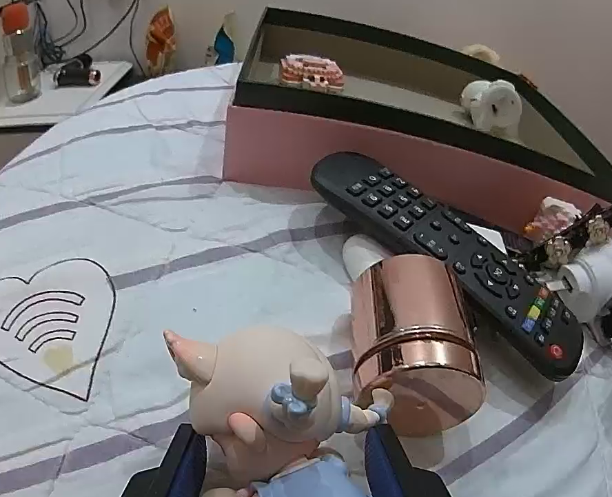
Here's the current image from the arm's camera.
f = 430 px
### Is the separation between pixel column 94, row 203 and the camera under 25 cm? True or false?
True

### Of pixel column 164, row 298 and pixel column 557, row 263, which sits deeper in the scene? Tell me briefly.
Pixel column 557, row 263, it's more distant.

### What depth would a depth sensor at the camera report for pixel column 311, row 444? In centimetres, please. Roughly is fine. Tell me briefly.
Pixel column 311, row 444 sits about 9 cm away.

